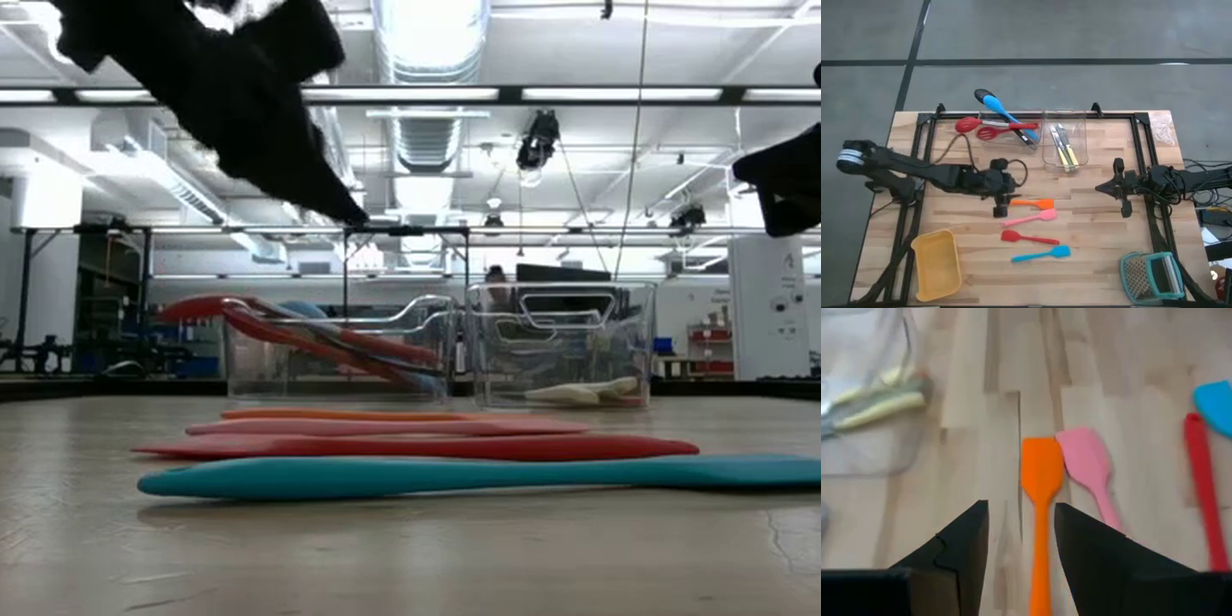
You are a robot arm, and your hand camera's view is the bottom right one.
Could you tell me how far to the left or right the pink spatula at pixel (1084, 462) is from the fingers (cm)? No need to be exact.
right 7 cm
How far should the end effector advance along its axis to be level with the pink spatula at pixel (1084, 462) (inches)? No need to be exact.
6 in
